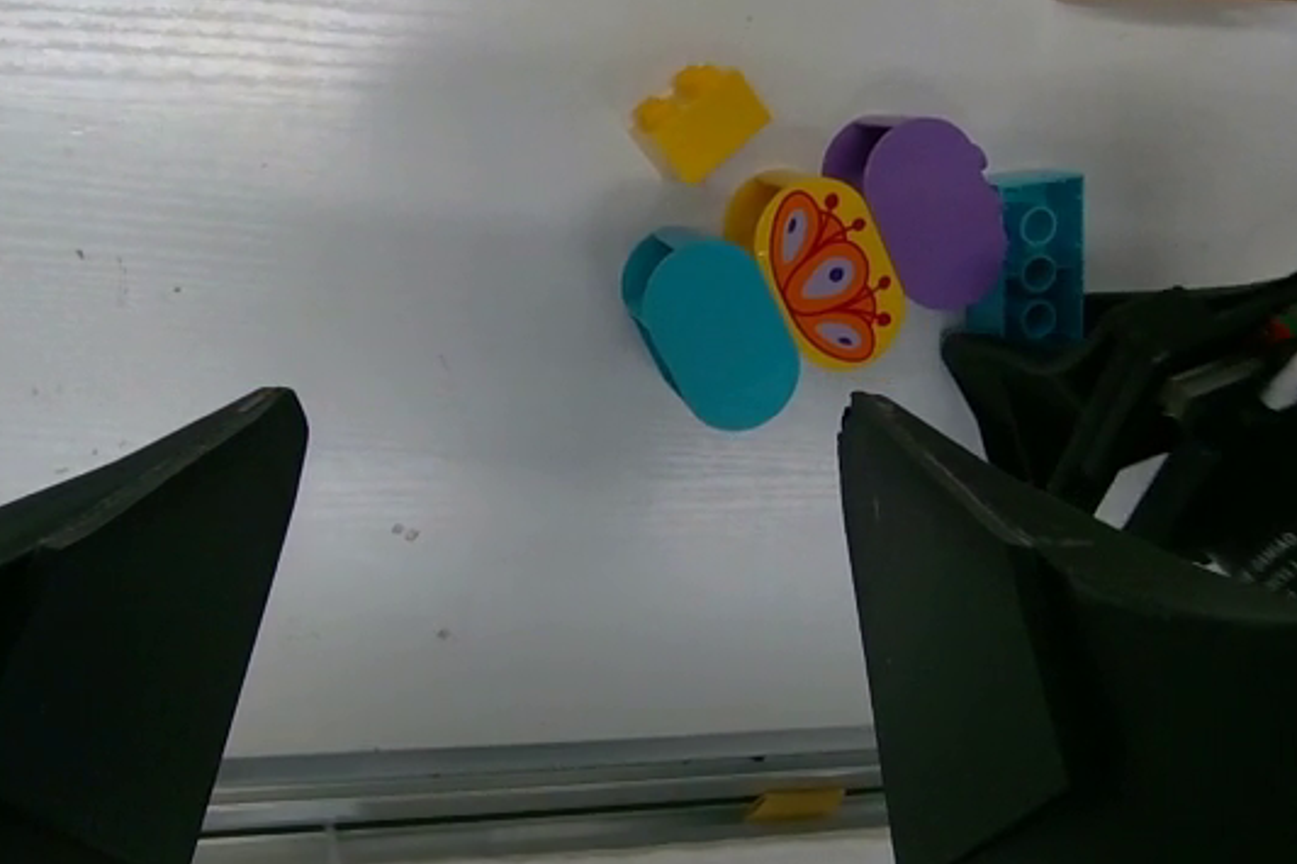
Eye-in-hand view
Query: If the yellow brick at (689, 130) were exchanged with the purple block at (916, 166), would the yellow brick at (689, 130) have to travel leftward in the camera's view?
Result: no
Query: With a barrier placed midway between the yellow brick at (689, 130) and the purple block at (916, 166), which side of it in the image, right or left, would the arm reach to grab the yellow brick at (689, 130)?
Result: left
